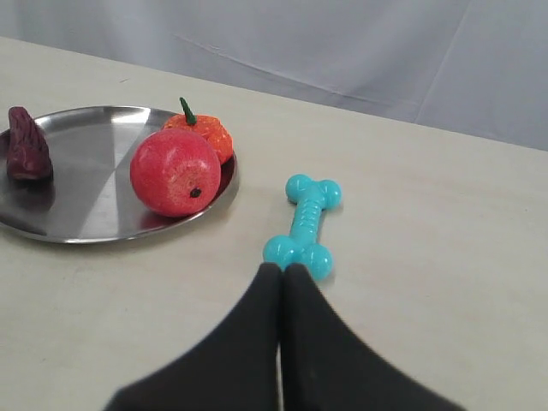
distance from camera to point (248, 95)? 670 mm
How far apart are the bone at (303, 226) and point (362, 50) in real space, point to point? 744 mm
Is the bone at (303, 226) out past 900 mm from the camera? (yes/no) no
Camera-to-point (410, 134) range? 619 mm
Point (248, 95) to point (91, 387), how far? 492 mm
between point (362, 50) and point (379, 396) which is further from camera point (362, 50)
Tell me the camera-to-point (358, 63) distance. 1027 mm
